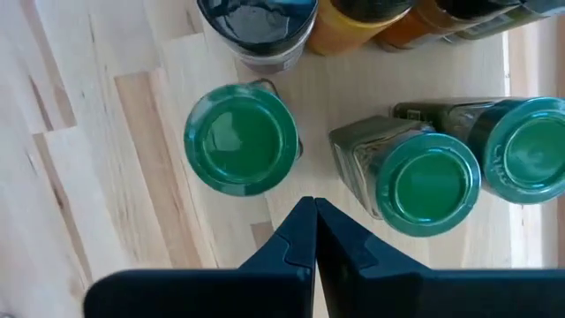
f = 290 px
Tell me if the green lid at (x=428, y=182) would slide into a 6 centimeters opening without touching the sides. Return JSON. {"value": true}
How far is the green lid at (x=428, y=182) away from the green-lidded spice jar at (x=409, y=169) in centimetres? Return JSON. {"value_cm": 1.0}
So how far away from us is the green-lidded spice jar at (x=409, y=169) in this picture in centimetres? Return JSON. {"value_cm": 11.6}
